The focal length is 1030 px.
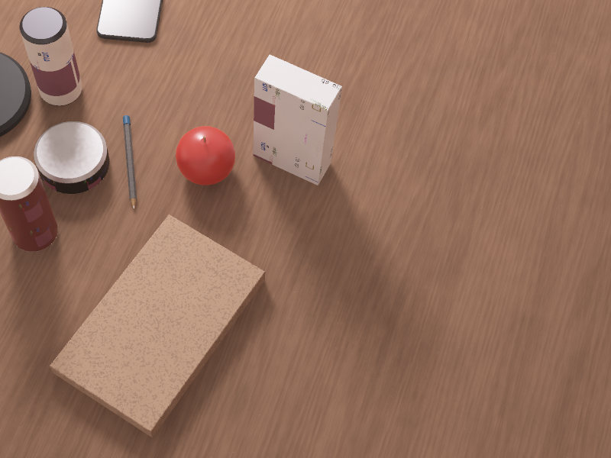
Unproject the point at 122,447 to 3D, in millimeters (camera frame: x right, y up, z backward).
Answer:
(-194, -232, -1089)

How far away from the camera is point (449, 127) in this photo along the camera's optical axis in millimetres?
1292

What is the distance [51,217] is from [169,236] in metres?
0.133

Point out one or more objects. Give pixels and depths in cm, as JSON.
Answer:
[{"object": "pencil", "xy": [130, 160], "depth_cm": 123.6}]

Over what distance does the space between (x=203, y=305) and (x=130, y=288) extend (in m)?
0.084

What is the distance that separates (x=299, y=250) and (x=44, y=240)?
0.292m

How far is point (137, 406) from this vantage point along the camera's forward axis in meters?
1.085

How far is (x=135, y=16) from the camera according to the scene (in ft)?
4.373

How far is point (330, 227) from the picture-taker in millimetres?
1220

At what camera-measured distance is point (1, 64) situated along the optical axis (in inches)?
50.26

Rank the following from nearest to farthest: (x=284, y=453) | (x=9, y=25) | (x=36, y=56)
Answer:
(x=284, y=453) < (x=36, y=56) < (x=9, y=25)

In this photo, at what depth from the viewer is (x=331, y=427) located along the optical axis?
111.1 cm

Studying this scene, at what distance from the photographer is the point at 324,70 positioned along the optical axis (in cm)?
132.1

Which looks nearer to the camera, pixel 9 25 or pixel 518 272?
pixel 518 272

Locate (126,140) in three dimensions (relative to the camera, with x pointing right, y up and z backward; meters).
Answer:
(-0.218, 0.108, -1.249)

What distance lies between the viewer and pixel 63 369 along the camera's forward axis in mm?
1099

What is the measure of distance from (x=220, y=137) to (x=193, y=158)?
42 mm
